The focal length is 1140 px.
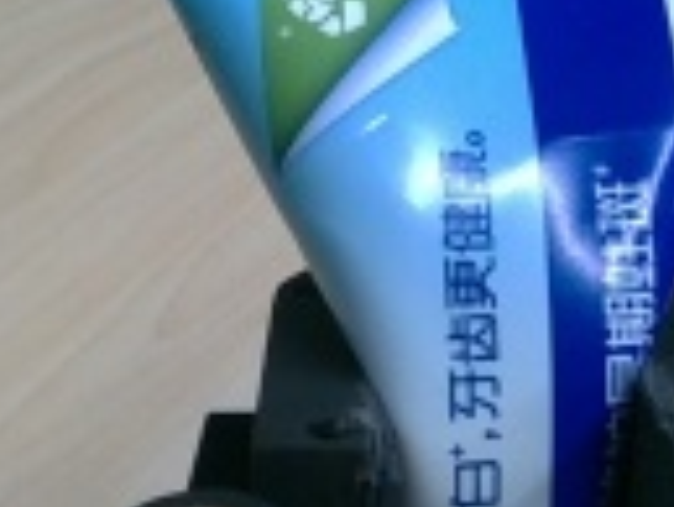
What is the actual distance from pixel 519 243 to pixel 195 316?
233 mm

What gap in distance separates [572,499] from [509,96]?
0.03 m

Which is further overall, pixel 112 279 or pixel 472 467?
pixel 112 279

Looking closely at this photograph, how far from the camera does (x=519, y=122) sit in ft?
0.27

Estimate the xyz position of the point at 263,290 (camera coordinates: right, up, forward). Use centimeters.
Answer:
(-2.0, -1.0, 31.7)

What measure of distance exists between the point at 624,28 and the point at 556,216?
0.051 ft

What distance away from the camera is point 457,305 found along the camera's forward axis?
3.23 inches

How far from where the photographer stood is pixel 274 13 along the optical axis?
0.08 metres

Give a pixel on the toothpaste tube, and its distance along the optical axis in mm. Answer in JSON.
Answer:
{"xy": [498, 175], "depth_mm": 82}

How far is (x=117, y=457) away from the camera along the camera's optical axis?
27.4 cm

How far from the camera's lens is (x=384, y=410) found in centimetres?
8.3

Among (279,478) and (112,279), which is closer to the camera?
(279,478)

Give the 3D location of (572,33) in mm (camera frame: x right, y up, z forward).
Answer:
(18, 16, 84)

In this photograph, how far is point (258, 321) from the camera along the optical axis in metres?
0.31

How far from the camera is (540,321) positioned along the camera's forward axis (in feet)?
0.27

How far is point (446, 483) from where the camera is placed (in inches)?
3.28
